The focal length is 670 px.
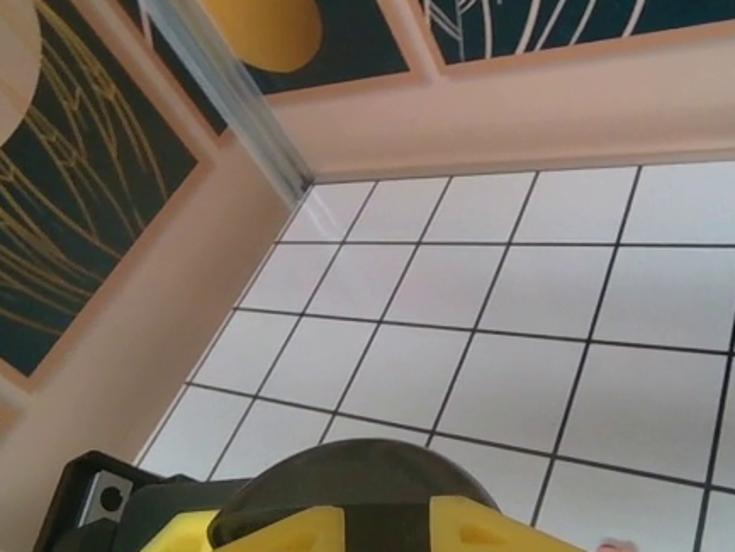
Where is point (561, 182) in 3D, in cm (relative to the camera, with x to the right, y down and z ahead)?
(18.8, -9.0, 65.1)

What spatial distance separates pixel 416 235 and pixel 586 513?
0.345 m

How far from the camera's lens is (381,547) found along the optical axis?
9.0 cm

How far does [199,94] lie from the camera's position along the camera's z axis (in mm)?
799

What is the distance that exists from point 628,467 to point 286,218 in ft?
1.732

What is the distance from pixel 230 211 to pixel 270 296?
0.155 meters

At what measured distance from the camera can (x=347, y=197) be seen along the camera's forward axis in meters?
0.804

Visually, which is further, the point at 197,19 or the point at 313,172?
the point at 313,172

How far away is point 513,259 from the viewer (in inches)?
24.13

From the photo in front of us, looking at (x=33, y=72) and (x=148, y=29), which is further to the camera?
(x=148, y=29)

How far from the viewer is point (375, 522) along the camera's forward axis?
9.0 centimetres

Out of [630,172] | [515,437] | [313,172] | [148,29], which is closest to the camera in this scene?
[515,437]

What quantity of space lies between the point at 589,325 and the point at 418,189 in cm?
28.6

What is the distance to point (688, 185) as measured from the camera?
0.576 meters

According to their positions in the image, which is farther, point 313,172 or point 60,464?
point 313,172

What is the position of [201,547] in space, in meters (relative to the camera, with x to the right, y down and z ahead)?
(-0.032, 0.052, 0.126)

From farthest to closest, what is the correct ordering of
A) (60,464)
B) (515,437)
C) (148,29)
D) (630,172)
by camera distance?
(148,29) → (60,464) → (630,172) → (515,437)

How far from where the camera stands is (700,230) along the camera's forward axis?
21.24 inches

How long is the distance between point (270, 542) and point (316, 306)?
0.619 m

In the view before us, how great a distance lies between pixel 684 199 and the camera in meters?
0.567

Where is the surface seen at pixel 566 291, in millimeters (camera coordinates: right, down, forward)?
(167, 13, 561)

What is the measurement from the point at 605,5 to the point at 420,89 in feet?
0.697

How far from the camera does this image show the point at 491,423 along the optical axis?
50.8 centimetres
